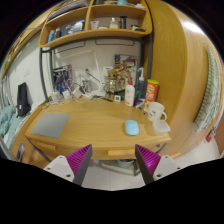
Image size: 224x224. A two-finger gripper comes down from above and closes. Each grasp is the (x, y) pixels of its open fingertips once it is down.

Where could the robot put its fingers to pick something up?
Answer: [[123, 129], [139, 128]]

